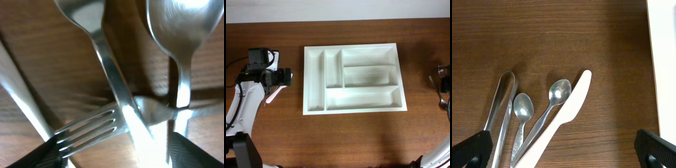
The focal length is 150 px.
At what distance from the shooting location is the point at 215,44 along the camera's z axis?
0.088 metres

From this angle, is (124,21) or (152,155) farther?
(152,155)

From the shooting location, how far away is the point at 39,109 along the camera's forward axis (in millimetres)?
98

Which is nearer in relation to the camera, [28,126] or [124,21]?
[124,21]

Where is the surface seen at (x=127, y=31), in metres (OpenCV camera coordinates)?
(0.008, -0.029, 0.083)

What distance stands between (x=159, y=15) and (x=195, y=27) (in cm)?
2.2

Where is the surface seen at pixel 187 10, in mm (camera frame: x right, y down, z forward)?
(41, -39, 79)

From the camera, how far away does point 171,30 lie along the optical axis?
0.269ft

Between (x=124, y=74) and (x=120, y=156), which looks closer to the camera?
(x=124, y=74)

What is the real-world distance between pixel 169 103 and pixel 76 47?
0.226ft

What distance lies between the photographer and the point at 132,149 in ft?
0.372

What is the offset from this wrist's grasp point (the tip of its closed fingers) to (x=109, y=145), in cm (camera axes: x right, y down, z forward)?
(-0.5, 1.0, 1.6)

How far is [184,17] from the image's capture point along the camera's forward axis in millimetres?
80

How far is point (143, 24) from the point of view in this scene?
8.2 cm

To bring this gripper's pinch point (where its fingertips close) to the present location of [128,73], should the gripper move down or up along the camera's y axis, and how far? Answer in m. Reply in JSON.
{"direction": "up", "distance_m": 0.041}

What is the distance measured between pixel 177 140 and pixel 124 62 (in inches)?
2.04

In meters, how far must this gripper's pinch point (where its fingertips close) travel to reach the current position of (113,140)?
0.016

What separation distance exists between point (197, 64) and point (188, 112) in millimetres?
34

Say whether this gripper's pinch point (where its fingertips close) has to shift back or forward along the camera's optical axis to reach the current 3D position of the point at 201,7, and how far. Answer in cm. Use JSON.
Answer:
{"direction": "back", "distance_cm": 1.7}

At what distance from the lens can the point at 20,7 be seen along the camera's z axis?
0.254 feet

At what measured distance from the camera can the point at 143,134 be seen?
9.9 centimetres

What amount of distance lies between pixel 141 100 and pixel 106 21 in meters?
0.052

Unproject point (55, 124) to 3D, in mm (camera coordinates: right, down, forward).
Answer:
(-38, 27, 103)

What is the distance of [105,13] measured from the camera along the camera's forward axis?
80 mm

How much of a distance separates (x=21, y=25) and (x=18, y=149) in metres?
0.084
